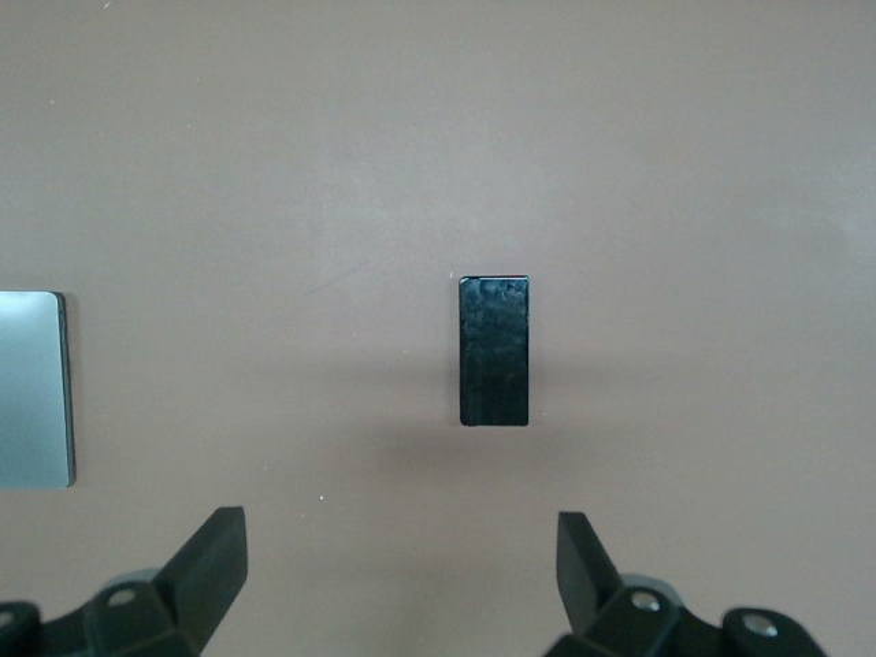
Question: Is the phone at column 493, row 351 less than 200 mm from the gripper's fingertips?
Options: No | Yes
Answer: No

